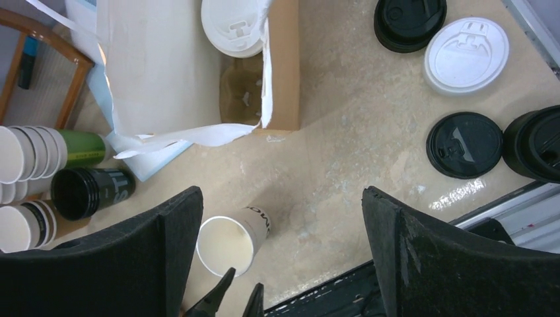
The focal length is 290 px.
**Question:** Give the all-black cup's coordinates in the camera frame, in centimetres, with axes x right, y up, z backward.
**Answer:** (-35.8, -5.3, -50.3)

